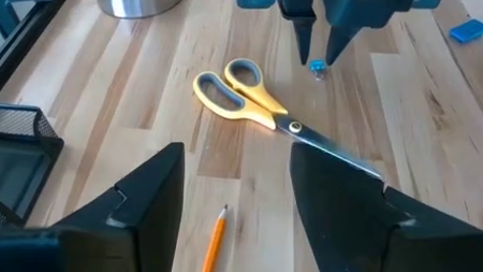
Input: Starting from the current fingertip position, how should the arm move in the gripper frame to reach the orange pencil, in m?
Output: 0.01 m to the left, then 0.13 m down, then 0.11 m forward
